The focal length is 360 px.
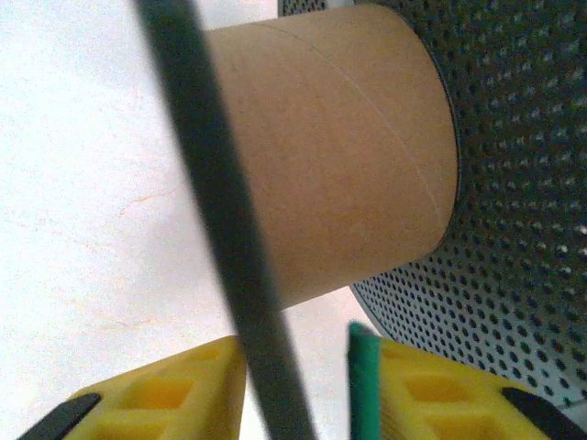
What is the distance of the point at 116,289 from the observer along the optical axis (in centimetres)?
20.4

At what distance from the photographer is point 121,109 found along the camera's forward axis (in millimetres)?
196

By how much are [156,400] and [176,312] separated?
151mm

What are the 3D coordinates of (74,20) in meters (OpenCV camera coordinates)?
(-0.114, -0.103, 0.186)

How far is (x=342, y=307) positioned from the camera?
24.2 centimetres

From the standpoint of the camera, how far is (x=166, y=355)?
215mm

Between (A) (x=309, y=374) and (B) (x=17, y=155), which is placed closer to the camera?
(B) (x=17, y=155)

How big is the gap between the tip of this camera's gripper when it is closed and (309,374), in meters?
0.16

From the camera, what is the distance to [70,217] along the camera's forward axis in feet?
0.64

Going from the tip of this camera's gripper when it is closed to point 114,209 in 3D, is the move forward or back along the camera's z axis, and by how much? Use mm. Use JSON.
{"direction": "forward", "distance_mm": 106}

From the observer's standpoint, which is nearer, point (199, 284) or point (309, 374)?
point (199, 284)

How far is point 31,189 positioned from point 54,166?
1.7 centimetres

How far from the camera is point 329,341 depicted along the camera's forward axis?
242 mm

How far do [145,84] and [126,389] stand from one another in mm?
176

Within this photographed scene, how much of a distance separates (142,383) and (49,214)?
0.536 ft

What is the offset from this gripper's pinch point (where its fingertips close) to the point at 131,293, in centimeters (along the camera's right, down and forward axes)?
(-9.5, 0.8, 11.3)

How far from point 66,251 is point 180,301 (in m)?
0.07

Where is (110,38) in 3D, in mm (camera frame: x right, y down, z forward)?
(-98, -97, 191)

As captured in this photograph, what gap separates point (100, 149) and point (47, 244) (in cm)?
5.8

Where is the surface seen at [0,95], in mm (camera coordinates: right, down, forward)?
(-149, -63, 181)

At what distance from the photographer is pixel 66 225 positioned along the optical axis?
194mm

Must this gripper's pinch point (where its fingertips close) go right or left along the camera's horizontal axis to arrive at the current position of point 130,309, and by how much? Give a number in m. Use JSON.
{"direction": "left", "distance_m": 0.096}

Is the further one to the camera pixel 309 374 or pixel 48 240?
pixel 309 374

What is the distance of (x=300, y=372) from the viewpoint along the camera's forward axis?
239 mm

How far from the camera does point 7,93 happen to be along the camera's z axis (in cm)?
18.1
